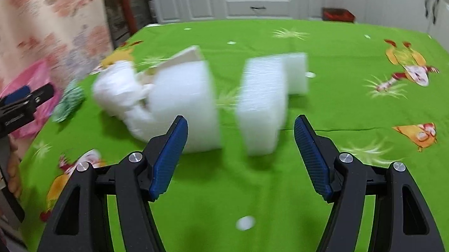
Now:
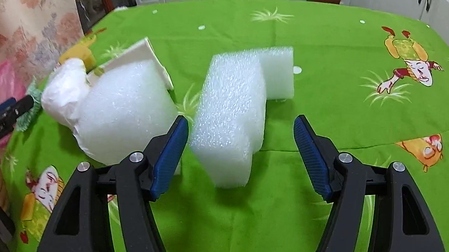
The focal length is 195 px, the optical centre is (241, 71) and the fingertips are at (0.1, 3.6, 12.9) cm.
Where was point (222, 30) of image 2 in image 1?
[249, 44]
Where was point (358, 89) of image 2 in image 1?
[361, 88]
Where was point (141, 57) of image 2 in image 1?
[194, 59]
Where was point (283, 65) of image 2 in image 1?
[299, 68]
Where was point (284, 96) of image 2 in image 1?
[300, 92]
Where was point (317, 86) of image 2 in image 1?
[327, 86]
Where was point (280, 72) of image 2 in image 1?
[297, 74]
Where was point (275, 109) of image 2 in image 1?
[294, 101]
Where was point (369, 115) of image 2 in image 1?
[370, 107]
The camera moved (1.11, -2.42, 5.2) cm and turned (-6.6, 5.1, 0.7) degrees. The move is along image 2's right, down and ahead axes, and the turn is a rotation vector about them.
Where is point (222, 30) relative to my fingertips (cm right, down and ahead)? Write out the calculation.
Match in image 1: (249, 44)
Lens distortion: small
Without the rotation = (249, 44) rotated by (6.6, -5.1, -0.7) degrees = (231, 21)
Disparity in x = 231 - 222 = 9 px, too small to triangulate
Depth by eye: about 27.4 cm
Right of the camera = (x - centre x) * depth / focal length = (222 - 241) * 27.4 / 195 = -2.7 cm
Down from the camera = (y - centre y) * depth / focal length = (30 - 71) * 27.4 / 195 = -5.8 cm
Offset = (right, down, depth) - fingertips = (-2.7, -5.8, 27.4) - (0.1, 3.6, 12.9) = (-2.8, -9.4, 14.5) cm
Would closing now pinch that exact spot? no
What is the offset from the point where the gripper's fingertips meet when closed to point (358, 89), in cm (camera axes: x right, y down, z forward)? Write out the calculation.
Match in image 1: (361, 88)
Lens distortion: large, but it mostly cancels out here
Without the rotation = (361, 88) rotated by (6.6, -5.1, -0.7) degrees = (338, 64)
Disparity in y = 64 - 89 = -25 px
Pixels from centre = 64 - 71 = -7 px
Depth = (focal length * move down - pixels from centre * move ahead) / disparity = (195 * (-2.42) - (-7) * 5.2) / (-25) = (-471.9 - (-36.4)) / (-25) = -435.5 / (-25) = 17.4 cm
Right of the camera: about 12.0 cm
Down from the camera: about 1.9 cm
Offset = (right, down, depth) - fingertips = (12.0, 1.9, 17.4) - (0.1, 3.6, 12.9) = (11.9, -1.7, 4.5) cm
Would closing now pinch that exact spot? no
